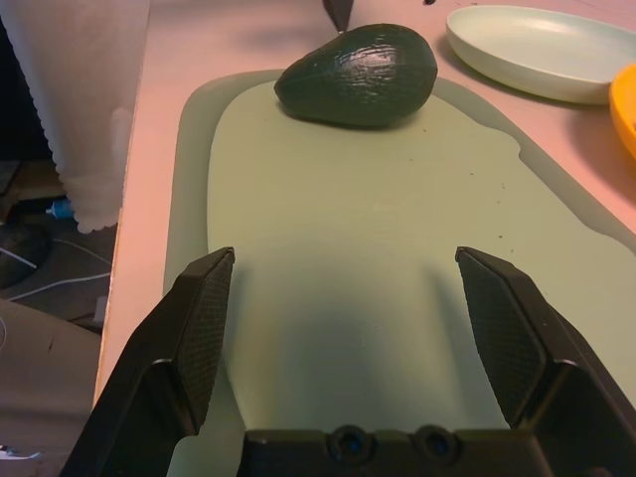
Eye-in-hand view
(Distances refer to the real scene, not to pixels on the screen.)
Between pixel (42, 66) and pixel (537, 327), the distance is 106.3 cm.
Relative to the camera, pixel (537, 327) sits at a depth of 8.5 cm.
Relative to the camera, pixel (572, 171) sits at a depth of 22.7 cm.
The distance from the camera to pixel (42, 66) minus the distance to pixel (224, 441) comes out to 72.6 cm.
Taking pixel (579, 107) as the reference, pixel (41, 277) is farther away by 66.5 cm.
